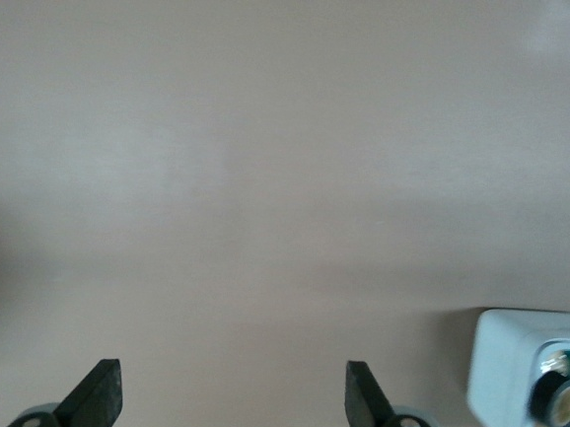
Prompt: What distance along the pointing axis separates the jaws from the dark tape roll at 551,391? Answer in cm.
Response: ~20 cm

Prompt: By how much, and which way, is the dark tape roll at 551,391 off to the side of the gripper? Answer in cm.
Response: right 29 cm

Prompt: On the wrist camera, does the arm need to shift up or down to be pointed dead at the dark tape roll at 551,391?
Response: down

